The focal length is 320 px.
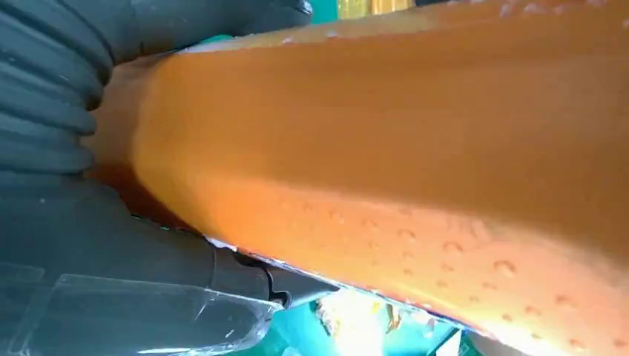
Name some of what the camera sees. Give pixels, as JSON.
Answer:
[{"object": "bottle", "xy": [415, 148]}]

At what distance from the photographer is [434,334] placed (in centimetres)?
65.8

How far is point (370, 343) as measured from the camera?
51.5cm

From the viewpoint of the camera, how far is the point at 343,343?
1.542ft
